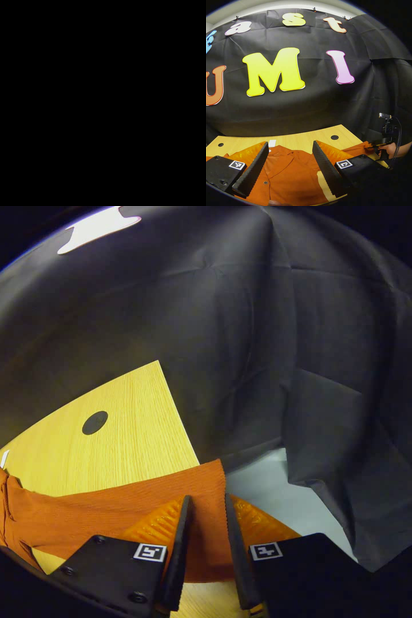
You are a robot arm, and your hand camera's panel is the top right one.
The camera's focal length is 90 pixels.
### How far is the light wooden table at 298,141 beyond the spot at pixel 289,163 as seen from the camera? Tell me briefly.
The light wooden table at 298,141 is farther by 8.1 inches.

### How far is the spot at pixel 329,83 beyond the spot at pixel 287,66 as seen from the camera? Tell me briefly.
The spot at pixel 329,83 is farther by 3.6 inches.

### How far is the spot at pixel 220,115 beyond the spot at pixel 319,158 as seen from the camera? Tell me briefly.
The spot at pixel 220,115 is farther by 12.4 inches.

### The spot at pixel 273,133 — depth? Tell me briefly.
Close to 23.2 inches.

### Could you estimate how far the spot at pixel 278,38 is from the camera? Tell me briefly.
The camera is 17.7 inches from the spot at pixel 278,38.

